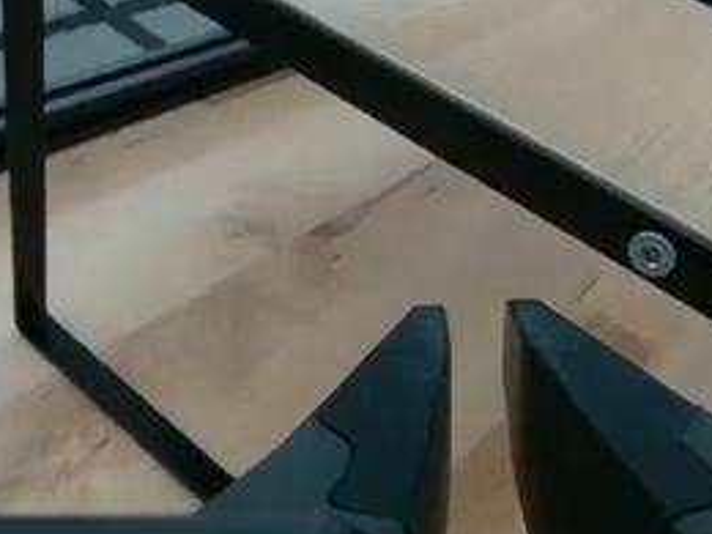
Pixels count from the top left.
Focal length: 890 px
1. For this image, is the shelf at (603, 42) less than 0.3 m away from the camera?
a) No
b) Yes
b
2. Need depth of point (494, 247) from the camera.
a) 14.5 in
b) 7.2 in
a
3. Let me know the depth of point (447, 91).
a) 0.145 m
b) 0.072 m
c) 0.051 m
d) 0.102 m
a
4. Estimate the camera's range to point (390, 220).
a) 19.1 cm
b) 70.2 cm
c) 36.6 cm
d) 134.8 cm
c
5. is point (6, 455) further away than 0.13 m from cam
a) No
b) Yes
b
